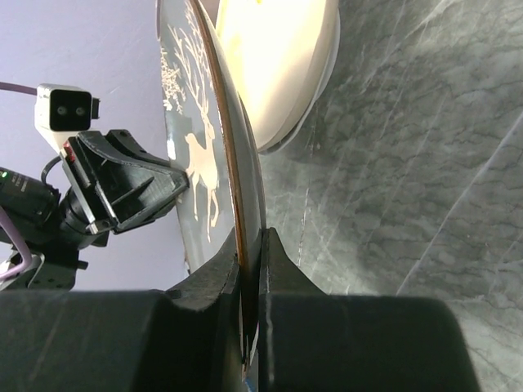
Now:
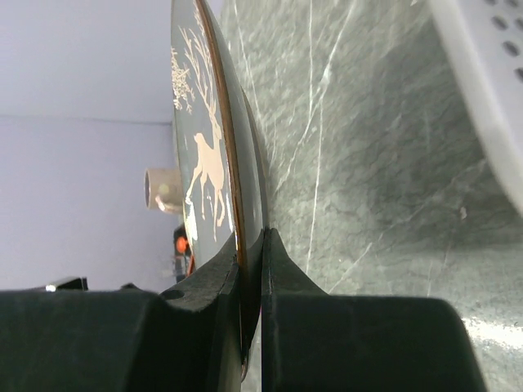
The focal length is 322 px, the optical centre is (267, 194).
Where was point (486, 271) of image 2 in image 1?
out of view
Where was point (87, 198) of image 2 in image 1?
[78, 15]
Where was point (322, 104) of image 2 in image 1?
out of view
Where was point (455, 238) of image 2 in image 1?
out of view
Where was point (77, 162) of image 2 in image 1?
out of view
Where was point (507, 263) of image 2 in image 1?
out of view
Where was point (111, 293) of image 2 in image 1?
on the gripper
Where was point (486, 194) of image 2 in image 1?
out of view
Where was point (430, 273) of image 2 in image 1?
out of view
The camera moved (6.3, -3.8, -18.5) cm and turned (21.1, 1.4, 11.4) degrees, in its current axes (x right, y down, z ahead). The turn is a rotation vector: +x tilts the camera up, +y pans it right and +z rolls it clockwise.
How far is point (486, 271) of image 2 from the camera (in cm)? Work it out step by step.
Same point in image 1: out of view, so can't triangulate
Depth ~ 18.7 cm
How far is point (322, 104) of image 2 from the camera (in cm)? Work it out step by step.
Same point in image 1: out of view, so can't triangulate
Depth ~ 32.3 cm
